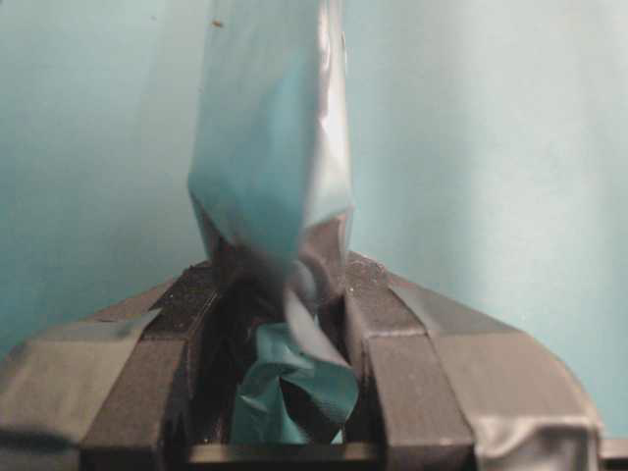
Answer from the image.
Distance (the surface at [431, 391], the surface at [96, 91])	15.2 cm
Distance (the surface at [381, 211], the surface at [136, 428])	11.6 cm
Distance (the surface at [586, 243], the surface at [26, 250])	15.4 cm
lens-to-surface at [543, 80] distance	20.5 cm
range to the surface at [381, 211]	17.8 cm
shallower of the surface at [431, 391] and the surface at [26, 250]	the surface at [431, 391]
